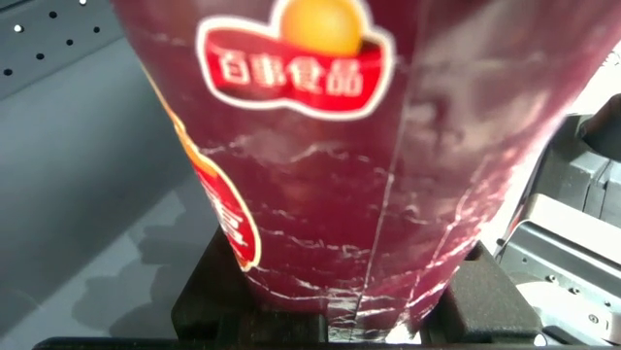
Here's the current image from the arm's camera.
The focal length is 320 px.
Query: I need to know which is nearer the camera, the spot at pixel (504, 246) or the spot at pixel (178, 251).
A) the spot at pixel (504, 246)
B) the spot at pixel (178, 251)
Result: B)
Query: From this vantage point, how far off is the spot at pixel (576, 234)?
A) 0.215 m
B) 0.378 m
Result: B)
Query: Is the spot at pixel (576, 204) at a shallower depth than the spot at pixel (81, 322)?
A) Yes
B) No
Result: B)
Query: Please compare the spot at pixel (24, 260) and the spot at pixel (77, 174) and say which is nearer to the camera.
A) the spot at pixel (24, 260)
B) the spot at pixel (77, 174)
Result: A)
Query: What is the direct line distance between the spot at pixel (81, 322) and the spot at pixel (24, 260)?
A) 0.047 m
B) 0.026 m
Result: A)
